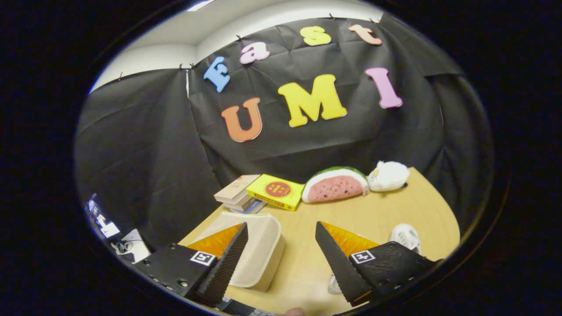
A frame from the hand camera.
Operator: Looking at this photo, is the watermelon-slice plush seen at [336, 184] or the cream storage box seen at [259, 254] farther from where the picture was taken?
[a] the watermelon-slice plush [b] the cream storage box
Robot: a
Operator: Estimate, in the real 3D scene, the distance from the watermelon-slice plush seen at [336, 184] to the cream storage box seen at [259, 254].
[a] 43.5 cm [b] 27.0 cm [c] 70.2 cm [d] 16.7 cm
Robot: a
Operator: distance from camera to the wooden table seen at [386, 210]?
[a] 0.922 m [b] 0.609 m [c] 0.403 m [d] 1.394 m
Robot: c
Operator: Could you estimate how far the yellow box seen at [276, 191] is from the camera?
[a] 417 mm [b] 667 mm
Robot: b
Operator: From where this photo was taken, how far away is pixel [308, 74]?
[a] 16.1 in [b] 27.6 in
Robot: b
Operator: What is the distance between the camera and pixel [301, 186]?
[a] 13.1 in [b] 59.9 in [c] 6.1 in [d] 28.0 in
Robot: d
